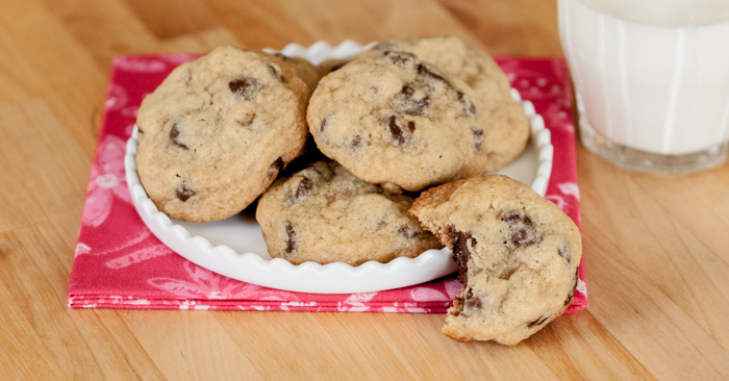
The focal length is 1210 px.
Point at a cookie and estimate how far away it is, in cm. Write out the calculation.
Location: (337, 220)
Edges: (258, 207), (442, 245)
Apparent size = √((442 − 258)² + (245 − 207)²) = 188 px
Actual size ≈ 7.3 cm
Distance from the camera = focal length × actual size ÷ apparent size = 1210 × 7.3 ÷ 188 = 47.0 cm
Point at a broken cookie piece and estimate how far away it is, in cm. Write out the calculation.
Location: (503, 256)
Edges: (466, 179), (536, 331)
Apparent size = √((536 − 466)² + (331 − 179)²) = 167 px
Actual size ≈ 6.2 cm
Distance from the camera = focal length × actual size ÷ apparent size = 1210 × 6.2 ÷ 167 = 44.9 cm
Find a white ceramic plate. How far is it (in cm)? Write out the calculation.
Location: (249, 244)
Edges: (165, 244), (546, 184)
Apparent size = √((546 − 165)² + (244 − 184)²) = 386 px
Actual size ≈ 15.3 cm
Distance from the camera = focal length × actual size ÷ apparent size = 1210 × 15.3 ÷ 386 = 48.0 cm
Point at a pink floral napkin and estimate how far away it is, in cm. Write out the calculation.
Location: (185, 284)
Edges: (81, 238), (573, 168)
Apparent size = √((573 − 81)² + (238 − 168)²) = 497 px
Actual size ≈ 20.8 cm
Distance from the camera = focal length × actual size ÷ apparent size = 1210 × 20.8 ÷ 497 = 50.6 cm
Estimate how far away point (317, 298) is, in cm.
48.0
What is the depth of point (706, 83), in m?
0.525
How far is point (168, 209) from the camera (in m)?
0.495
